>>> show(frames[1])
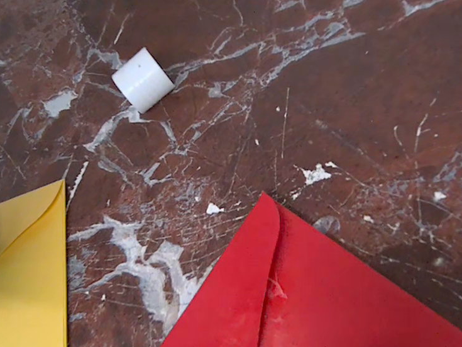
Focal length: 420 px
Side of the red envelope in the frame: right.
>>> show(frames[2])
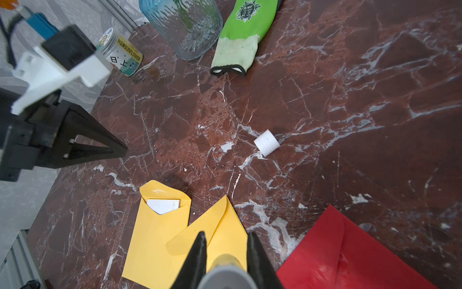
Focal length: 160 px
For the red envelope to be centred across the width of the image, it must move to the left.
